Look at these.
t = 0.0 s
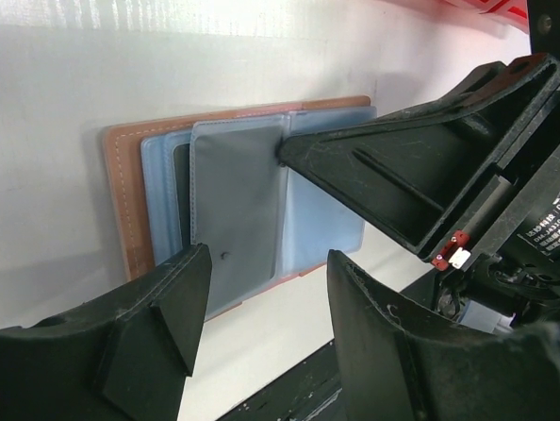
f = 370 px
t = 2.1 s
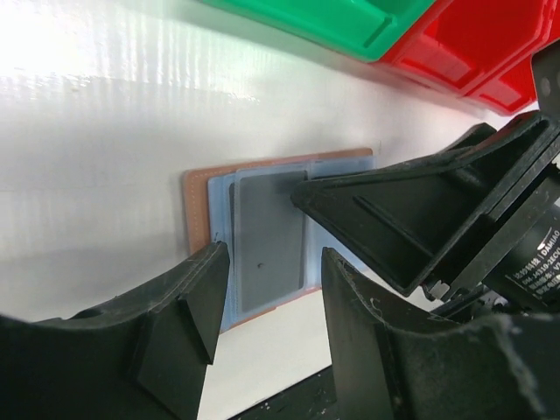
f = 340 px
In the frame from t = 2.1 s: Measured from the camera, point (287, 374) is 26.9cm away.
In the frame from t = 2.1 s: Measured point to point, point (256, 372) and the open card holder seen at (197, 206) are 13.6cm apart.
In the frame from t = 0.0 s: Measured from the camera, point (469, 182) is 16.6cm away.
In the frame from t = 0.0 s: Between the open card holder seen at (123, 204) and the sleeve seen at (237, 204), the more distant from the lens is the sleeve.
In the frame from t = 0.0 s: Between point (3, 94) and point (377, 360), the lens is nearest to point (377, 360).
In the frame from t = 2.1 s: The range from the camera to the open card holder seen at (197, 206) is 19.1cm.
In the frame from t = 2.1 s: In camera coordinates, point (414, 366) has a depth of 4.9cm.
